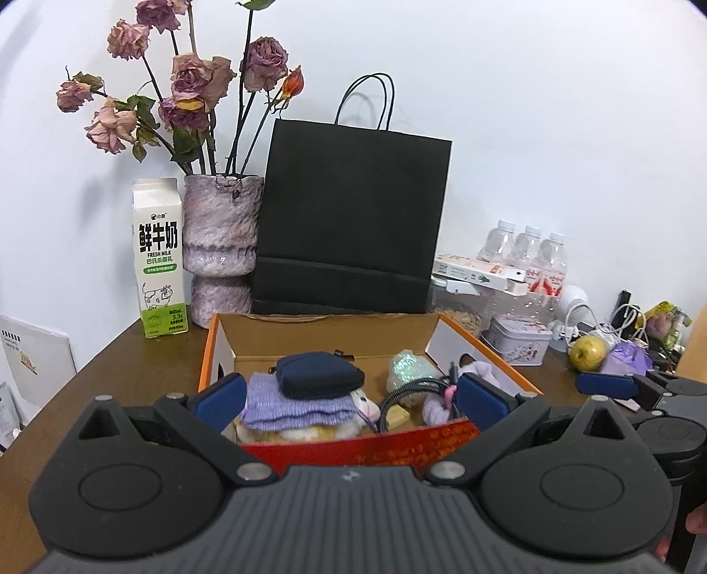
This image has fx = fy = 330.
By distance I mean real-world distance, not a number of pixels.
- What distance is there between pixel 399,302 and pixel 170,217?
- I get 0.354 meters.
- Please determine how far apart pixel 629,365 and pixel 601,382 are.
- About 0.309 meters apart.
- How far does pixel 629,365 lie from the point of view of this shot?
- Depth: 0.381 meters.
